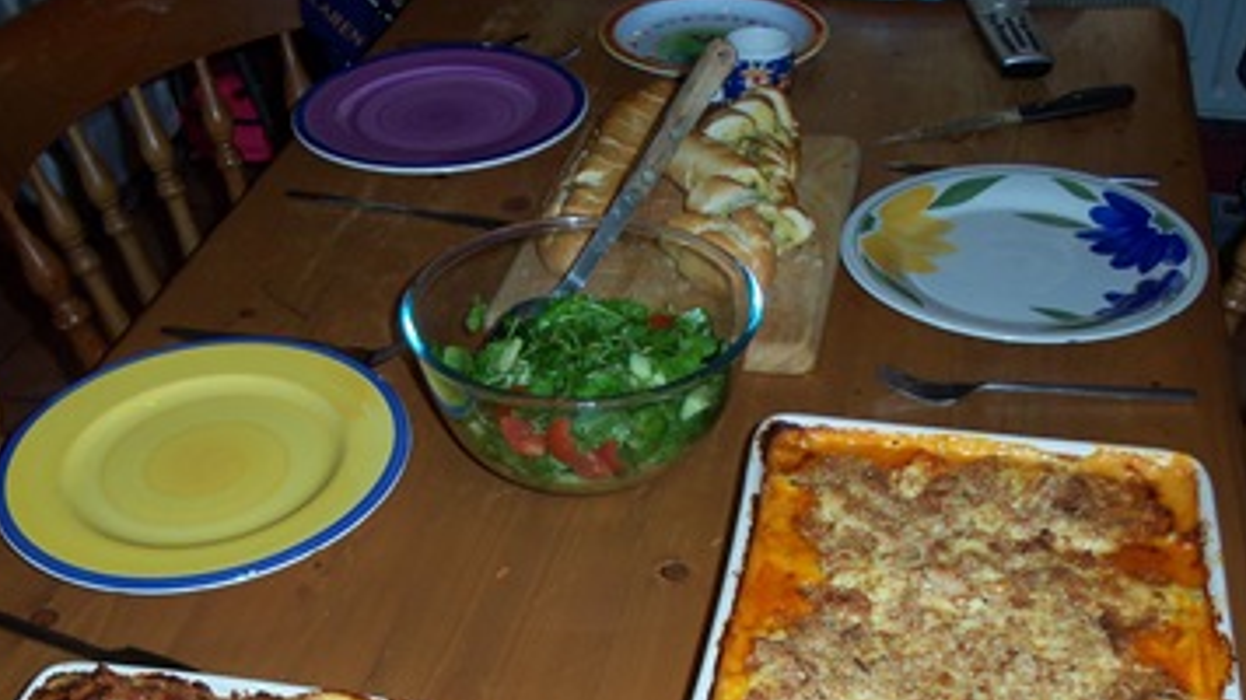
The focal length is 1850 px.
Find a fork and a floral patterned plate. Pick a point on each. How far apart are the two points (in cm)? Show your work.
Fork: at (1027, 386), depth ≈ 121.6 cm
Floral patterned plate: at (1023, 253), depth ≈ 135.0 cm
Difference across the image ≈ 11.7 cm
Depth difference = 135.0 − 121.6 = 13.4 cm
Total distance = √(difference across the image² + depth difference²) = √(11.7² + 13.4²) = 17.8 cm
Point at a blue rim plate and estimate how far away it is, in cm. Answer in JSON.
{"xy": [201, 467], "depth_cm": 119.4}
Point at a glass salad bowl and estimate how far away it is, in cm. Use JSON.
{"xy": [579, 351], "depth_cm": 117.3}
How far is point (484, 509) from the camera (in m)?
1.184
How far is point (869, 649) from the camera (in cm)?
96.2
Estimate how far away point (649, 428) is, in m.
1.142
